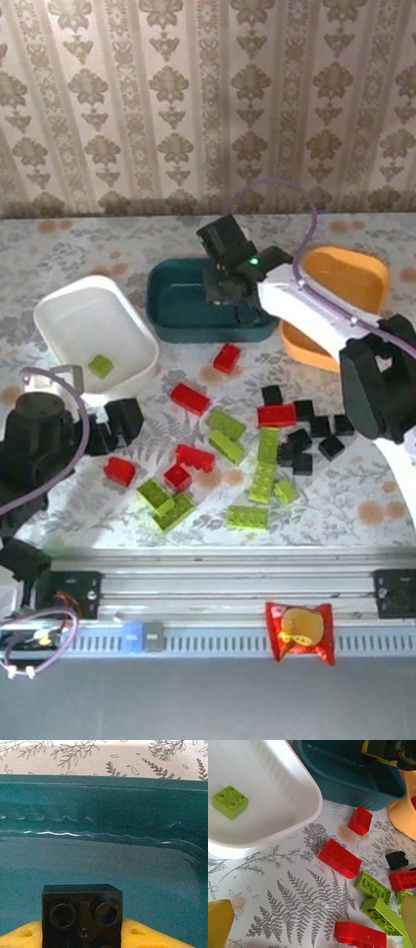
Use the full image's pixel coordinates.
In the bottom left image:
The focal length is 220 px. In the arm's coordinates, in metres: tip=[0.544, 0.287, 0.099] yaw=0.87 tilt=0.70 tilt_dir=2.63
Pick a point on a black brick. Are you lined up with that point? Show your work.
Black brick: pixel (82, 928)
Where the gripper would land if lowered vertically: (80, 933)
Offset right in the image ≈ 0.002 m
Offset up in the image ≈ 0.003 m
Image right, in the arm's axes = (cos(yaw), sin(yaw)) = (cos(0.87), sin(0.87)) = (0.645, 0.764)
Image up, in the arm's axes = (-sin(yaw), cos(yaw)) = (-0.764, 0.645)
Move = offset right × image right + offset up × image up = 0.002 × (0.645, 0.764) + 0.003 × (-0.764, 0.645) = (-0.001, 0.003) m
New position = tip + move = (0.544, 0.287) + (-0.001, 0.003) = (0.543, 0.290) m
Distance to move = √((-0.001)² + 0.003²) = 0.003 m
Lined up (within 0.02 m)? 0.003 < 0.02, so yes
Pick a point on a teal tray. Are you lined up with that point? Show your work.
Teal tray: pixel (65, 821)
Where the gripper would land if lowered vertically: (80, 933)
Offset right in the image ≈ -0.017 m
Offset up in the image ≈ 0.070 m
Image right, in the arm's axes = (cos(yaw), sin(yaw)) = (cos(0.87), sin(0.87)) = (0.645, 0.764)
Image up, in the arm's axes = (-sin(yaw), cos(yaw)) = (-0.764, 0.645)
Move = offset right × image right + offset up × image up = -0.017 × (0.645, 0.764) + 0.070 × (-0.764, 0.645) = (-0.064, 0.032) m
New position = tip + move = (0.544, 0.287) + (-0.064, 0.032) = (0.480, 0.319) m
Distance to move = √((-0.064)² + 0.032²) = 0.072 m
Lined up (within 0.02 m)? 0.072 ≥ 0.02, so no
